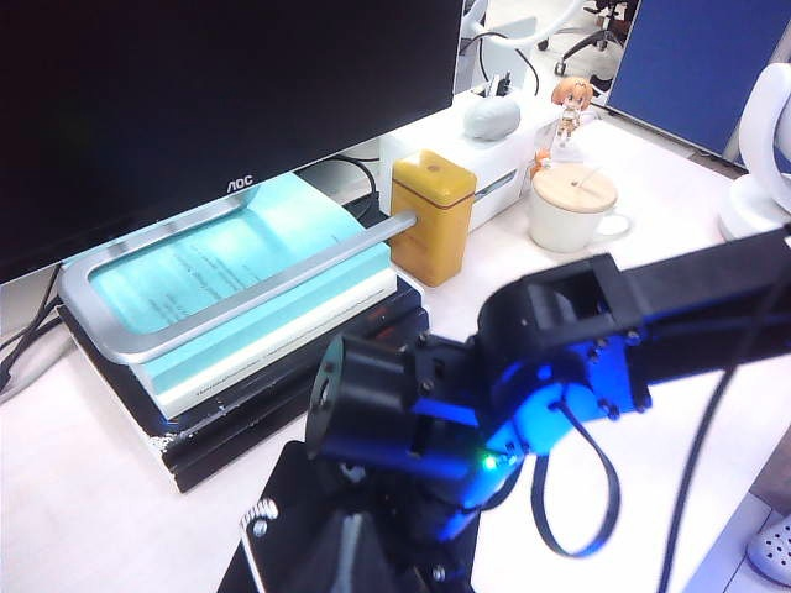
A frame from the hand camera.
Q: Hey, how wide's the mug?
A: 10.7 centimeters
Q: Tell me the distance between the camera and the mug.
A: 68.2 centimeters
